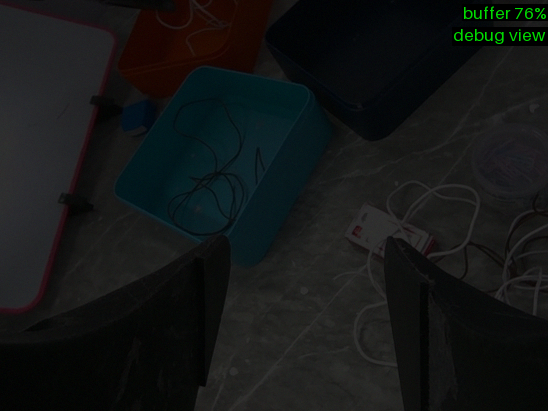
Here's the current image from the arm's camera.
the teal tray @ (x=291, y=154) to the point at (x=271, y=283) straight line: 4.9 inches
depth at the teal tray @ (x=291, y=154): 16.3 inches
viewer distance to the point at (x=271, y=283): 16.4 inches
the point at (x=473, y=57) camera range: 16.4 inches
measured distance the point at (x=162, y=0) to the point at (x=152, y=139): 7.2 inches
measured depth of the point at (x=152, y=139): 20.0 inches
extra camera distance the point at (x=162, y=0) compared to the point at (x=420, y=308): 17.8 inches
